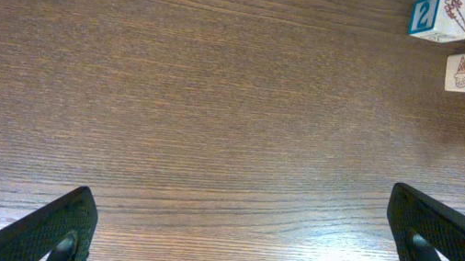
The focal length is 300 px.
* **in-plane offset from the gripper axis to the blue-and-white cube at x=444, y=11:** 14.9 cm to the right; 3.2 cm up
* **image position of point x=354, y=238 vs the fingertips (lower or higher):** lower
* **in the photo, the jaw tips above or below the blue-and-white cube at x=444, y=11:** below
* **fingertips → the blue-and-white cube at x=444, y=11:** 21.7 cm
